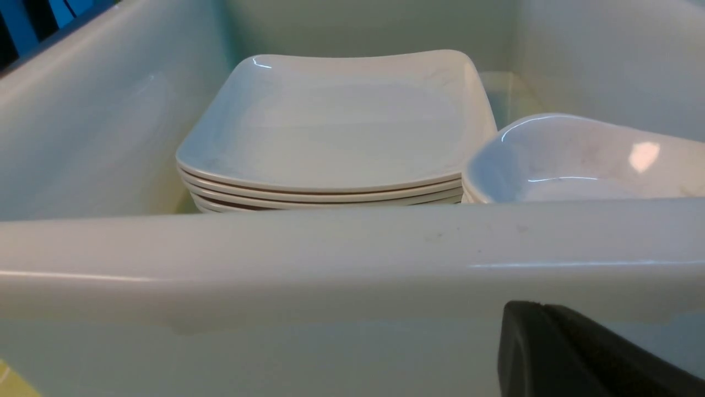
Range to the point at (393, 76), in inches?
roughly 18.5in
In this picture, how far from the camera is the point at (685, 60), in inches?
roughly 10.8in
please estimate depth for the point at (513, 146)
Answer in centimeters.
roughly 27.6cm
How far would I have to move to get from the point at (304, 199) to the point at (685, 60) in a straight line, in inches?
roughly 9.0in
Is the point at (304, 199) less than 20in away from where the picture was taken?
yes
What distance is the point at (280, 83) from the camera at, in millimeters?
roughly 475mm
